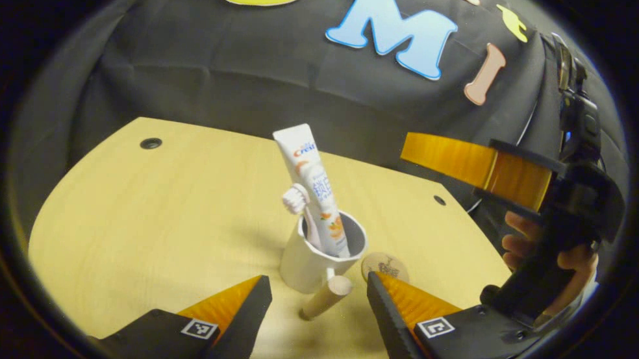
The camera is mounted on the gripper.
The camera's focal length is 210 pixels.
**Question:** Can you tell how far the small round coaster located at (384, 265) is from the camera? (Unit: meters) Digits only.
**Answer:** 0.30

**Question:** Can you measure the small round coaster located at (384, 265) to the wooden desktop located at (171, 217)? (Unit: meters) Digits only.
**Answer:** 0.34

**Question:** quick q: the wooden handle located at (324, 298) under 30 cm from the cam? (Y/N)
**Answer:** Y

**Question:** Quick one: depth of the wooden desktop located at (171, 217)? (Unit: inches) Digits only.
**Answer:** 9

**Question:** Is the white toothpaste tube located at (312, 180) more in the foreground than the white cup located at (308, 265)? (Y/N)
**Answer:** Y

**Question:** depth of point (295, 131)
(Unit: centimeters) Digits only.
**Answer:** 16

